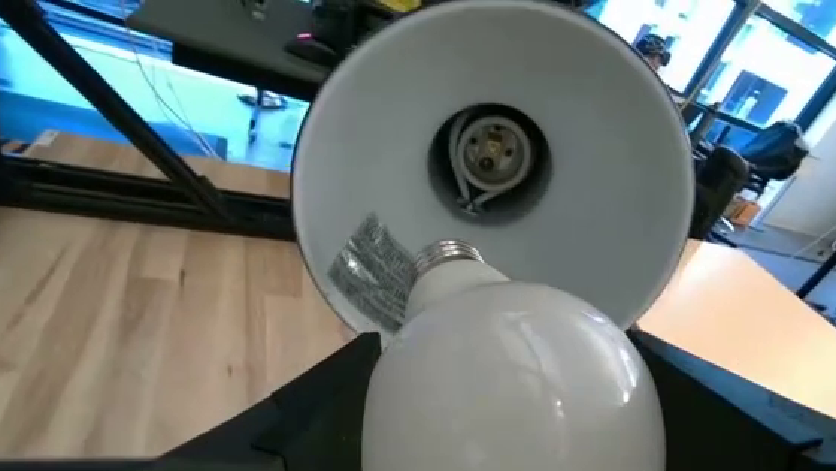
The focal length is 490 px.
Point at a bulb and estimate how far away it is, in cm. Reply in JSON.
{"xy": [514, 431], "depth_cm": 7.1}
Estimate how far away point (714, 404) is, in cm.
7.3
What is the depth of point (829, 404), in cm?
81.9
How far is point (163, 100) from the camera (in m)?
2.298
